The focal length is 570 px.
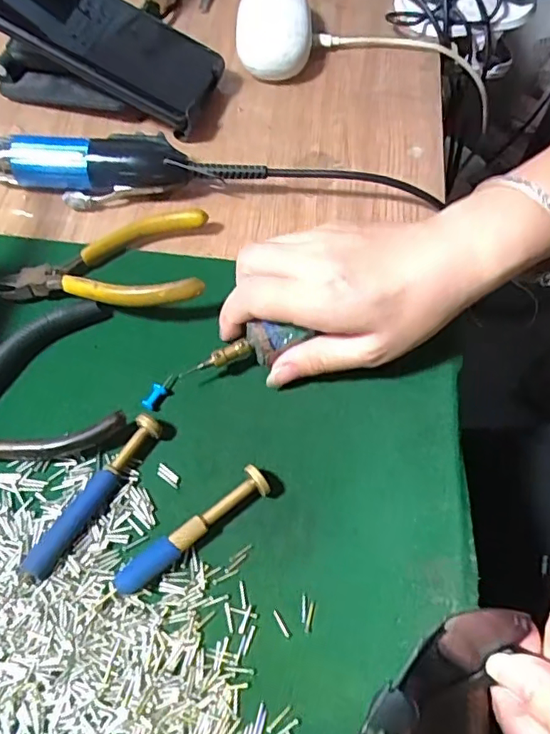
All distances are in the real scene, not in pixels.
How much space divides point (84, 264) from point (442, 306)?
0.20 m

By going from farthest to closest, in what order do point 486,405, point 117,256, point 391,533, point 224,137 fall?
point 486,405, point 224,137, point 117,256, point 391,533

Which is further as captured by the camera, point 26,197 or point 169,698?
point 26,197

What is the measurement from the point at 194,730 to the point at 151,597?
0.05 meters

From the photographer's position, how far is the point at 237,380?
0.30 m

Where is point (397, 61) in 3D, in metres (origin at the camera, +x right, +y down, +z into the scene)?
(0.095, -0.235, 0.433)

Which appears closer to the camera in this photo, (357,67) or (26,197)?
(26,197)

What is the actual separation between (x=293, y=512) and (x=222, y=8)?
1.428 feet

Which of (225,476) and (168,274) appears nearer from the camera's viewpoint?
(225,476)

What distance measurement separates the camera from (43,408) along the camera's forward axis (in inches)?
11.42

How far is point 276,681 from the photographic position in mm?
238

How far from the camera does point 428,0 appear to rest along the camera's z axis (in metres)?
0.45

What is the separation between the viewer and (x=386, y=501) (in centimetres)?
27.1

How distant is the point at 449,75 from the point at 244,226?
0.24 metres

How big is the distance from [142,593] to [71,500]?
2.19 inches

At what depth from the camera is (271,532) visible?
0.27 metres

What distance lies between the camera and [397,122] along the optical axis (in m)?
0.40

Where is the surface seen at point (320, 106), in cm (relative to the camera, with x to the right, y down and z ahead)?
(3.2, -18.7, 40.3)

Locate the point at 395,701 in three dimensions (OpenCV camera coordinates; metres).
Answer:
(0.039, 0.108, 0.189)

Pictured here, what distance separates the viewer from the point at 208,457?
281 millimetres

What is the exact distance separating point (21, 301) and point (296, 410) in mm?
170

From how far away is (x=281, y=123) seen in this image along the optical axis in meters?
0.40

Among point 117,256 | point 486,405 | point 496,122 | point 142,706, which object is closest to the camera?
point 142,706
